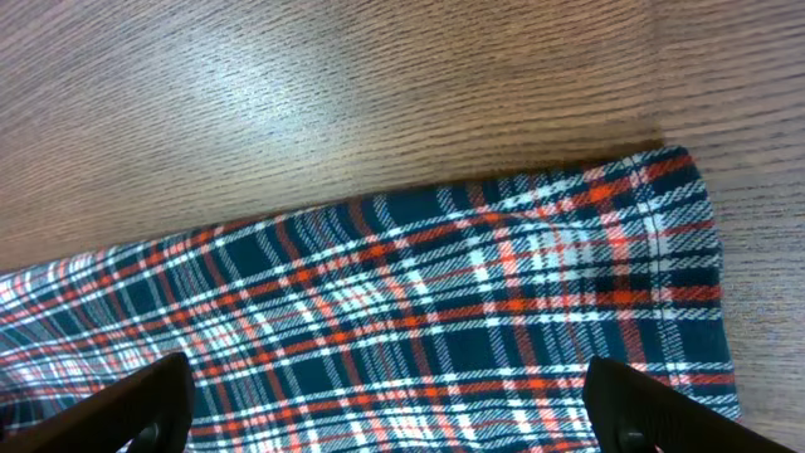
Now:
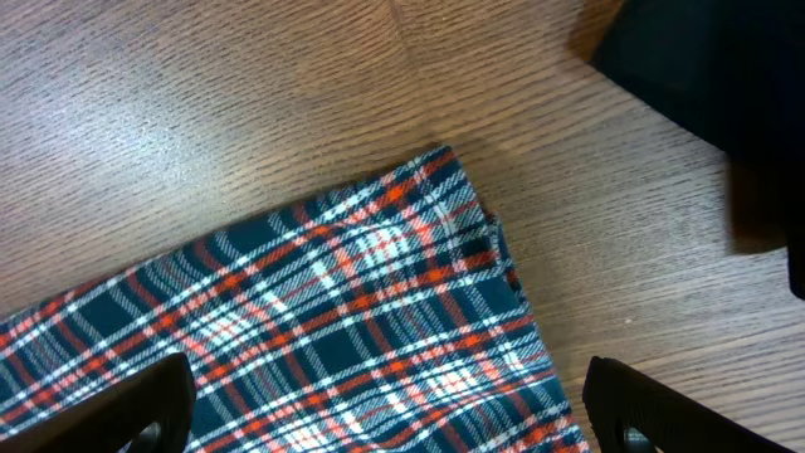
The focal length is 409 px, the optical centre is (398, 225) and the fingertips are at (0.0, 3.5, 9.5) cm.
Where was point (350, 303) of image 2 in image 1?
[500, 303]
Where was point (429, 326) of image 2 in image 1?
[592, 352]
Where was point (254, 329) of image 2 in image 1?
[386, 304]
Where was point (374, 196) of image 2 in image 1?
[572, 192]
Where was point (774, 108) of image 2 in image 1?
out of view
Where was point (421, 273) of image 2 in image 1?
[604, 291]
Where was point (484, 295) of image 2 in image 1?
[684, 336]
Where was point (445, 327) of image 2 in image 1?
[613, 358]
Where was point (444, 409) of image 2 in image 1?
[574, 443]
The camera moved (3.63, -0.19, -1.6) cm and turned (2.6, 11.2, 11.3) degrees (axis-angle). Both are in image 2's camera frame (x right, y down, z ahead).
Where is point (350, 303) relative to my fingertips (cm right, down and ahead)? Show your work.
Match in image 1: (500, 303)
Lens distortion: small
With the camera's turn undone = (500, 303) rotated by (-2.6, -11.2, -11.3) degrees = (434, 306)
Parallax in x = 434 - 350 = 84 px
Pixels from centre = 434 - 398 = 36 px
Depth = (focal length × move right - pixels from centre × move ahead) / parallax = (409 × 3.63 - 36 × (-1.6)) / 84 = (1484.67 - (-57.6)) / 84 = 1542.27 / 84 = 18.4 cm
Right of the camera = (x - centre x) × depth / focal length = (350 - 398) × 18.4 / 409 = -2.2 cm
Down from the camera = (y - centre y) × depth / focal length = (303 - 225) × 18.4 / 409 = 3.5 cm
From the fingertips = (right, down, depth) - fingertips = (-2.2, 3.5, 18.4) - (0.0, 3.5, 9.5) = (-2.2, 0.0, 8.9) cm
Between the fingers? no
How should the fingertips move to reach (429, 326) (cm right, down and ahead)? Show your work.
Match in image 1: (592, 352)
Lens distortion: small
With the camera's turn undone = (592, 352) rotated by (-2.6, -11.2, -11.3) degrees = (524, 332)
Parallax in x = 524 - 429 = 95 px
Pixels from centre = 524 - 398 = 126 px
Depth = (focal length × move right - pixels from centre × move ahead) / parallax = (409 × 3.63 - 126 × (-1.6)) / 95 = (1484.67 - (-201.6)) / 95 = 1686.27 / 95 = 17.8 cm
Right of the camera = (x - centre x) × depth / focal length = (429 - 398) × 17.8 / 409 = 1.3 cm
Down from the camera = (y - centre y) × depth / focal length = (326 - 225) × 17.8 / 409 = 4.4 cm
From the fingertips = (right, down, depth) - fingertips = (1.3, 4.4, 17.8) - (0.0, 3.5, 9.5) = (1.3, 0.9, 8.3) cm
Between the fingers? no
